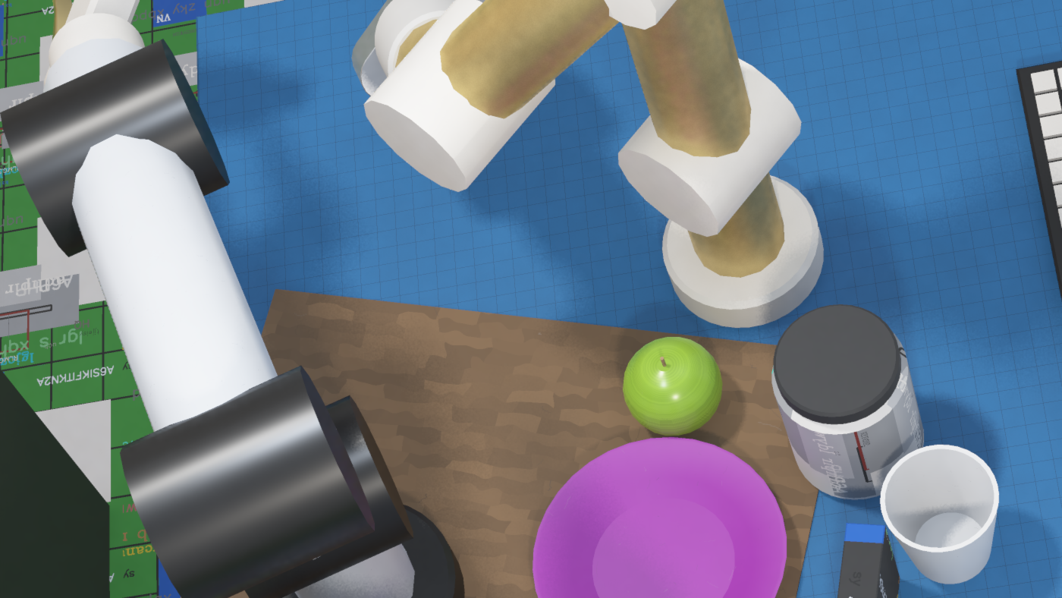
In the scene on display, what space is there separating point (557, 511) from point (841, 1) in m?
0.46

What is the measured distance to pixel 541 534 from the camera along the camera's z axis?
6.691 feet

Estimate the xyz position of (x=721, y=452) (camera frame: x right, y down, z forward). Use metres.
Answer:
(0.130, 0.104, 2.040)

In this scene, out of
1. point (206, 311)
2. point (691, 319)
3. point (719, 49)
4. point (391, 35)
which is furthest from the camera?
point (691, 319)

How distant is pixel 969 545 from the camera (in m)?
1.91

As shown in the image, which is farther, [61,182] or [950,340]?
[950,340]

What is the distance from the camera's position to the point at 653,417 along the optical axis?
2038 mm

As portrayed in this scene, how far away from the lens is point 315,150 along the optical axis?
2.26 m

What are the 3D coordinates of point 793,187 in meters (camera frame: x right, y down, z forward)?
(0.186, -0.078, 2.118)

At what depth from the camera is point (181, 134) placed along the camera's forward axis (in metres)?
1.81

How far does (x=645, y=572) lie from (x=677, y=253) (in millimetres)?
233

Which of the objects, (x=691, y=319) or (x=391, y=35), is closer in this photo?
(x=391, y=35)

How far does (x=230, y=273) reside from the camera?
68.85 inches

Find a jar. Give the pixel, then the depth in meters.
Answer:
(846, 399), 1.921 meters

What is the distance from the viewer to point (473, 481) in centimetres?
209.5

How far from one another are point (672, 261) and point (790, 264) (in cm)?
8.4

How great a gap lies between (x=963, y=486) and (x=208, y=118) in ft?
2.21

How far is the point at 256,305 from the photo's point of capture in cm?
220.7
